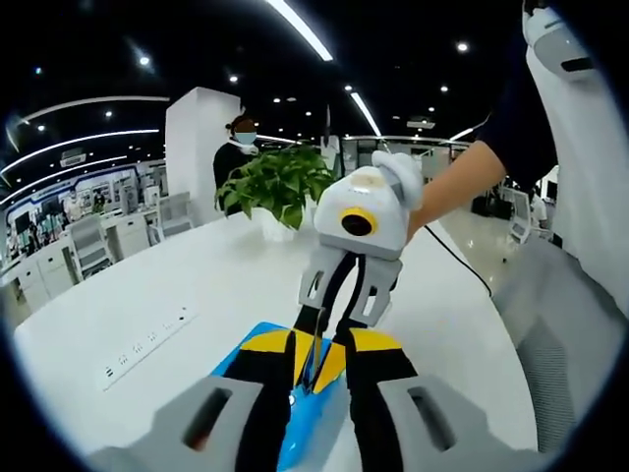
Operator: How far away from the viewer does pixel [488, 248] sit? Tell me briefly.
Robot: That's 266.5 centimeters.
Operator: Find the distance between pixel [331, 76] and pixel [438, 184]. Tell me briefly.
Robot: Approximately 387.5 centimeters.
Operator: Which one is less deep in the scene, pixel [256, 227] or pixel [462, 282]? Tell me briefly.
Robot: Pretty sure it's pixel [462, 282].
Operator: Estimate the true distance between pixel [299, 101] and pixel [462, 282]. Tell me briefly.
Robot: That's roughly 472.5 centimeters.
Operator: Which sits in front relative to the camera, pixel [306, 254] or pixel [299, 101]? Tell me briefly.
Robot: Pixel [306, 254] is the nearer one.
